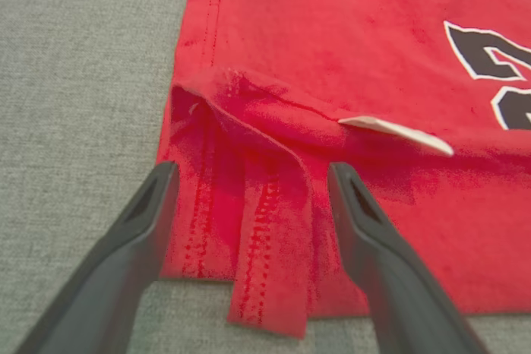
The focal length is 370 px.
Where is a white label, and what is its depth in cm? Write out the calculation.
Pixel: (395, 130)
Endpoints: (349, 117), (452, 148)
Span in the image = sqrt((452 - 349)**2 + (148 - 117)**2) = 108 px
True span ~ 3.8 cm
Depth = focal length * true span / span in the image = 370 * 3.8 / 108 = 13.0 cm
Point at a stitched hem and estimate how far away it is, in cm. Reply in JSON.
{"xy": [258, 257], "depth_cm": 11.3}
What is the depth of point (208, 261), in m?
0.115
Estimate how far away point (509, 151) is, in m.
0.135
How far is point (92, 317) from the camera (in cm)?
6.3
